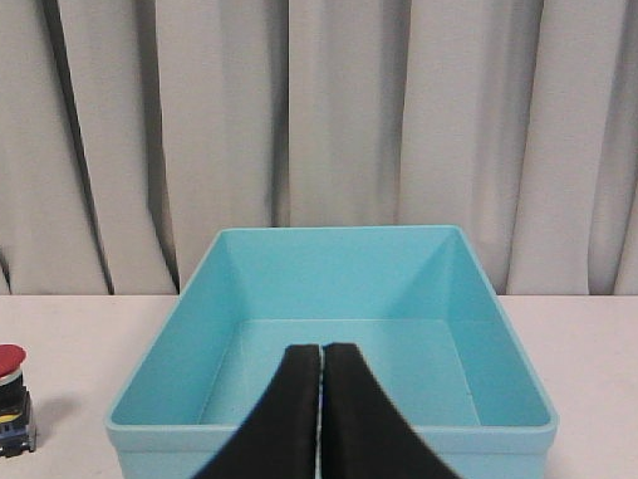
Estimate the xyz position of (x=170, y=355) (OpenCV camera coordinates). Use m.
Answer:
(-0.103, 0.080, 0.428)

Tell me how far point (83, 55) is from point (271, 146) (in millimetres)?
194

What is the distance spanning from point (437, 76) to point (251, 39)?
17.5 centimetres

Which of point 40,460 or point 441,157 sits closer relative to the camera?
point 40,460

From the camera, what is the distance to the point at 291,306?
62.1 cm

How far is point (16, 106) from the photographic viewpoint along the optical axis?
0.60m

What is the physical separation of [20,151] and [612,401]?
58.4 centimetres

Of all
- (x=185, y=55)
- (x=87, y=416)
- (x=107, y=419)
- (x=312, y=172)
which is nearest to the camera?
(x=107, y=419)

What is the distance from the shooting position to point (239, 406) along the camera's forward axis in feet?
1.64

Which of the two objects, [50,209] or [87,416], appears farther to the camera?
[50,209]

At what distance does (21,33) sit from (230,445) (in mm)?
604

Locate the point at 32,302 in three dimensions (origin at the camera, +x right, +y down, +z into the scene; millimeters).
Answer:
(-317, 69, 687)

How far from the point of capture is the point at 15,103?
0.60m

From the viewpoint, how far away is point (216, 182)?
622mm

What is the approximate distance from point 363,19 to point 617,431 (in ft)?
1.32

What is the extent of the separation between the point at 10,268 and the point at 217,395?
331mm

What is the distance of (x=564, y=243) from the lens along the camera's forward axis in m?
0.64

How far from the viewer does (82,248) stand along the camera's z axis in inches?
26.65

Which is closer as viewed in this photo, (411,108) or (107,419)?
(107,419)

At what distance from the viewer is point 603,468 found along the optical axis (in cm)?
43.0

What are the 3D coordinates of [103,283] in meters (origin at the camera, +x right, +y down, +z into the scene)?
(-0.243, 0.050, 0.699)

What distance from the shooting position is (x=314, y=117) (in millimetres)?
594

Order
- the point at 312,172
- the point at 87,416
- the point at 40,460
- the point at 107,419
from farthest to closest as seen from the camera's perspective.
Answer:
the point at 312,172
the point at 87,416
the point at 40,460
the point at 107,419
